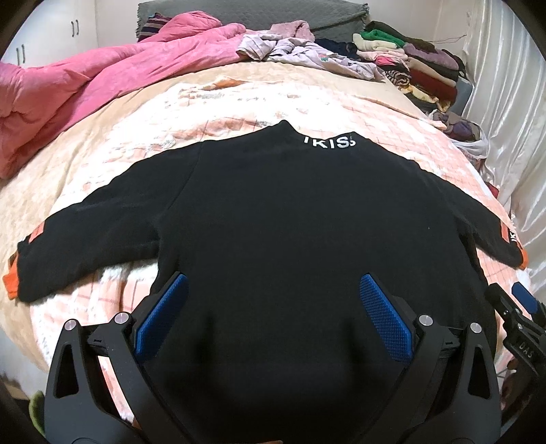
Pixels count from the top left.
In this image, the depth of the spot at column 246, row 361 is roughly 12.8 centimeters.
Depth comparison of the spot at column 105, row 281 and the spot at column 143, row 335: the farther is the spot at column 105, row 281.
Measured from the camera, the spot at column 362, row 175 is 26.9 centimeters away.
